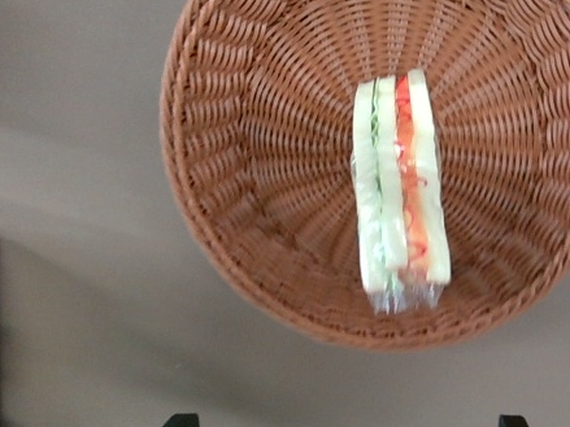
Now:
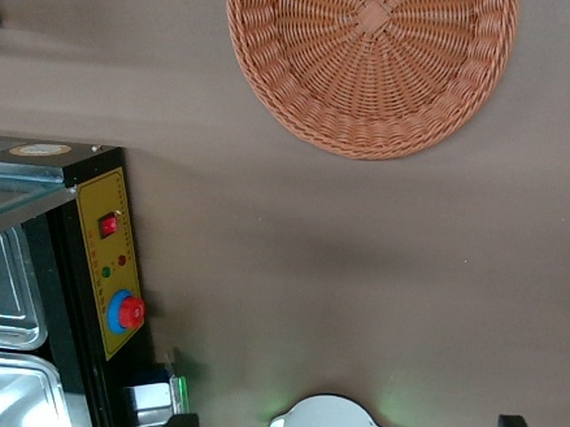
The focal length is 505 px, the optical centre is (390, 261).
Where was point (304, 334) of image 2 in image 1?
out of view
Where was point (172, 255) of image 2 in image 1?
[46, 383]
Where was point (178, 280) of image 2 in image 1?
[51, 415]
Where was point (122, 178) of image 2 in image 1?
out of view
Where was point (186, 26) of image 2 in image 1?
[107, 93]
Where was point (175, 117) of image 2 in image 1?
[75, 212]
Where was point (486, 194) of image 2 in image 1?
[499, 399]
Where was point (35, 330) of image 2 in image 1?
out of view
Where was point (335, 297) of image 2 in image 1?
out of view
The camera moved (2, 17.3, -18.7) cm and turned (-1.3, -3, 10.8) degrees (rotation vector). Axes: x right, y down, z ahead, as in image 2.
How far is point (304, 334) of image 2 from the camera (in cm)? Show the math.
In image 1: out of view, so can't triangulate
Depth ~ 72.7 cm
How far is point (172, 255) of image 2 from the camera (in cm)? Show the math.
In image 1: (46, 383)
Lens distortion: small
Without the rotation = (46, 383) rotated by (1.3, 3, -10.8) degrees = (112, 425)
Shift in y = 425 - 255 = 170 px
Pixels from centre = 425 - 261 = 164 px
Depth = (focal length * move down - pixels from centre * move ahead) / shift = (505 * 17.3 - 164 * (-18.7)) / 170 = (8736.5 - (-3066.8)) / 170 = 11803.3 / 170 = 69.4 cm
